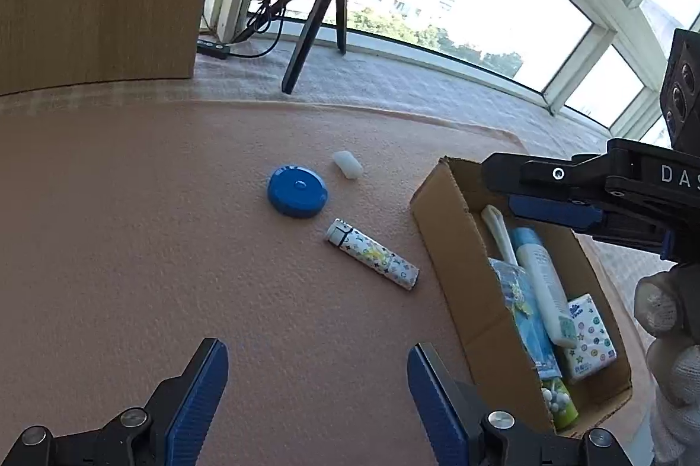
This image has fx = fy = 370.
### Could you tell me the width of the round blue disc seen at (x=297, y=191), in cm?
5 centimeters

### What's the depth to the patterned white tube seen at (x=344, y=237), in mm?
288 millimeters

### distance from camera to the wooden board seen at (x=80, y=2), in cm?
24 centimeters

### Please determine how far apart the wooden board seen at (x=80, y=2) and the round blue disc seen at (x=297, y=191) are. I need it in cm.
30 centimeters

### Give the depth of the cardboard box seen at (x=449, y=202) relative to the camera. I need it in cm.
29 centimeters

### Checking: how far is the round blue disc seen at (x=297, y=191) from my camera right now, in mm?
295 millimeters

